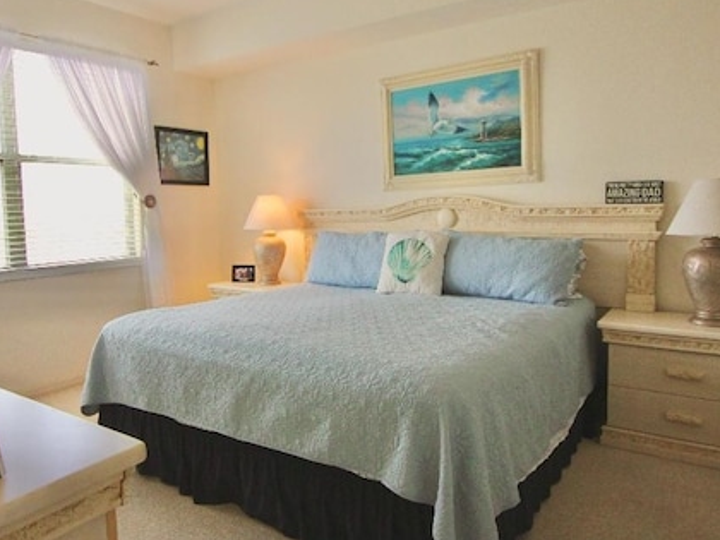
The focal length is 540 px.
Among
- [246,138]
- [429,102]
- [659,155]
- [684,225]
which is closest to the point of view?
[684,225]

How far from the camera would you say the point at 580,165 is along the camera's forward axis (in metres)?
3.26

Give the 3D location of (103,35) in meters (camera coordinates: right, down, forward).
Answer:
(-1.87, -1.71, 3.72)

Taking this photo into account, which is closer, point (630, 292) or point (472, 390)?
point (472, 390)

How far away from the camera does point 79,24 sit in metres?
3.56

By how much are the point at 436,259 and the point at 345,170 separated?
1.24 m

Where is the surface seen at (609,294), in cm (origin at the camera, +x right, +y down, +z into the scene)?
(139, 13, 320)

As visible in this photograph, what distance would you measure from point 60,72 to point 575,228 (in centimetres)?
347

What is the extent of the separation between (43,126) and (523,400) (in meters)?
3.43

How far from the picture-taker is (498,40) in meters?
3.39

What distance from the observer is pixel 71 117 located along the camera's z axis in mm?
3631

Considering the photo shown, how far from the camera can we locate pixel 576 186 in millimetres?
3286

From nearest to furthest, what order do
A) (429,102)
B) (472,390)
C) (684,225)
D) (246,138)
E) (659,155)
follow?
(472,390) → (684,225) → (659,155) → (429,102) → (246,138)

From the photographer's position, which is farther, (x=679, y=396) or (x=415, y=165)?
(x=415, y=165)

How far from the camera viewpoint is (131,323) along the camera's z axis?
2498 millimetres

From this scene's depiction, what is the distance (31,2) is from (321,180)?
2.30 meters

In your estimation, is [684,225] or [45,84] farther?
[45,84]

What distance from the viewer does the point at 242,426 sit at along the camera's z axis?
204cm

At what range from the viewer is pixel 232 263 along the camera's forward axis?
4775 millimetres

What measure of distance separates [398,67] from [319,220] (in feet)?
4.15

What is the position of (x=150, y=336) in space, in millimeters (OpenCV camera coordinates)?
(-945, 298, 2366)

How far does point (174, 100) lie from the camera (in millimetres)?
4313

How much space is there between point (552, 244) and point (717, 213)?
76 centimetres
